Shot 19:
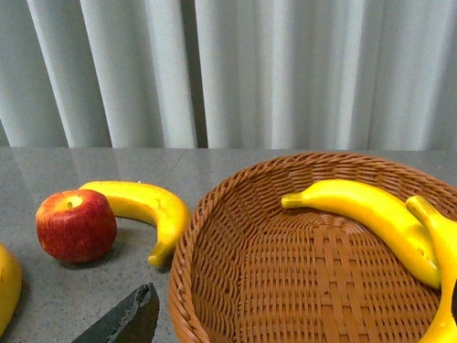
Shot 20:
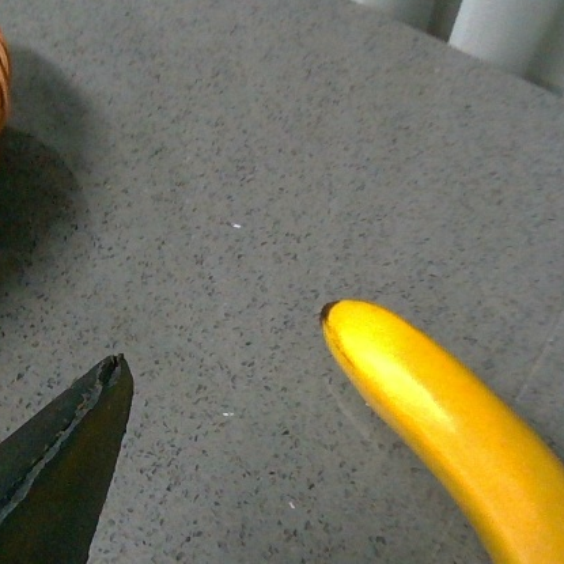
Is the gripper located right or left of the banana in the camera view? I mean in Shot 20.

Left

